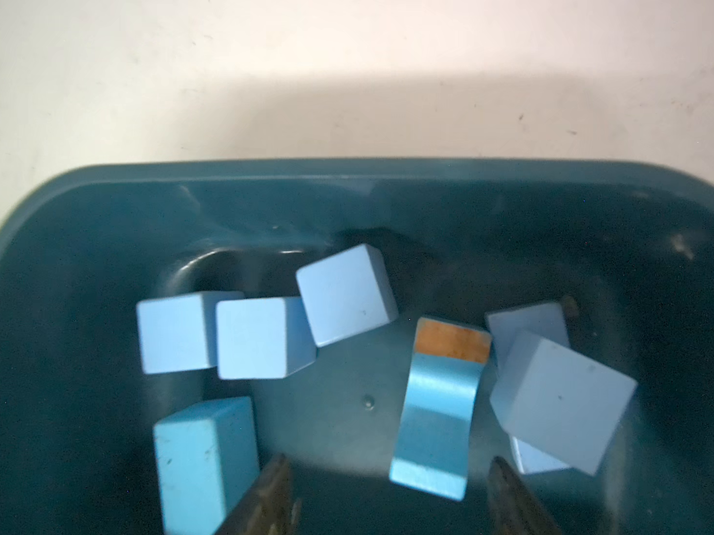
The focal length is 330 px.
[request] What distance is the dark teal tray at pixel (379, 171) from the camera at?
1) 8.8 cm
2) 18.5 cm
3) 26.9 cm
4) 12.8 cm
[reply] 1) 8.8 cm
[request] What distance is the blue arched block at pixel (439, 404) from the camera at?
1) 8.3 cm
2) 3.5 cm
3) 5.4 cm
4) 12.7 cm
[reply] 4) 12.7 cm
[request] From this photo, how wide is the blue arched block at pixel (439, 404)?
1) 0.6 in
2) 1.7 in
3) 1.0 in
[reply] 3) 1.0 in
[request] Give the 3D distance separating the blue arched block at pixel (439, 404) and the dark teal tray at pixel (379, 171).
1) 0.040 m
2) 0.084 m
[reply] 2) 0.084 m
